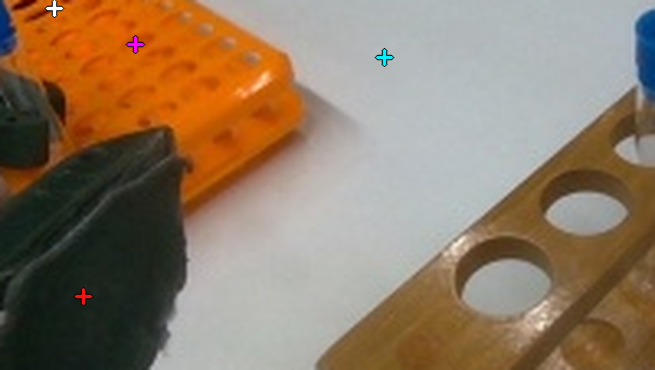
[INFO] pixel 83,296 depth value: 7.2 cm
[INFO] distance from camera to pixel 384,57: 39.5 cm
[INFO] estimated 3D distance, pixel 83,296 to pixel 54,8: 39.8 cm
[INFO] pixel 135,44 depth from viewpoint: 38.1 cm
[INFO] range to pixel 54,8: 43.0 cm
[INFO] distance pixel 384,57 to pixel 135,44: 13.1 cm
